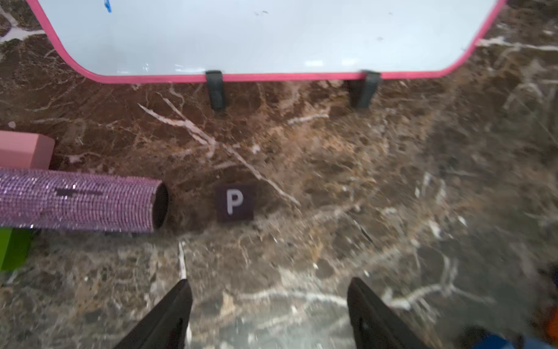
Of point (204,306) and the glittery pink microphone at (69,199), the one sitting further away is point (204,306).
The estimated depth of point (222,317) from the camera is 162mm.
Seen from the camera, point (49,118) lies at a depth of 168mm.
The camera's distance to point (151,164) comes out to 174mm.
Point (484,138) sits 228mm from the camera.
Point (154,234) sits 165mm from the camera.
The camera sees point (508,51) at a depth of 255mm.
